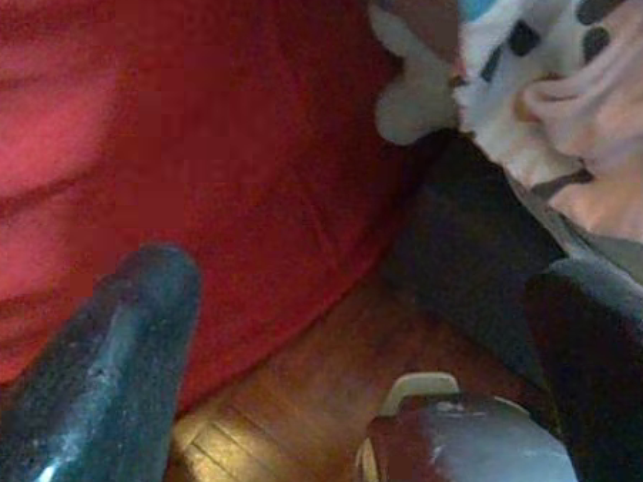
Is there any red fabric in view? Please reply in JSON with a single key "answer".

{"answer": "yes"}

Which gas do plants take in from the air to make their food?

Carbon dioxide

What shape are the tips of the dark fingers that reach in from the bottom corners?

The tips are rounded and blunt.

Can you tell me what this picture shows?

A close view between two dark gripper fingers shows red fabric on the left, a pale patterned cloth with dark spots at the upper right, and a rounded object with a cream-coloured tab near a brown wooden floor.

Can you tell how far the wooden floor near (265, 467) is from the camera? Give it in centimeters.

I'd estimate 53.0 cm.

Estimate the real-world distance between point (14, 89) and point (198, 116). Give it in centimeters.

About 12.8 cm, straight-line.

I'm wondering how far point (290, 291) is from the wooden floor near (265, 467). Give it in centimeters.

17.0 cm or so.

